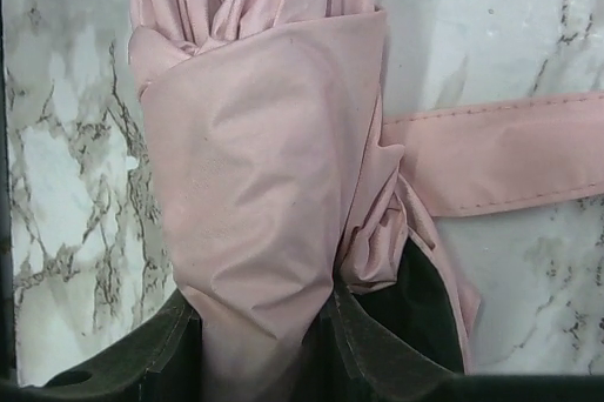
Say how far the tool tip is from the pink fabric at (x=286, y=182). In centimeters, please.
5.7
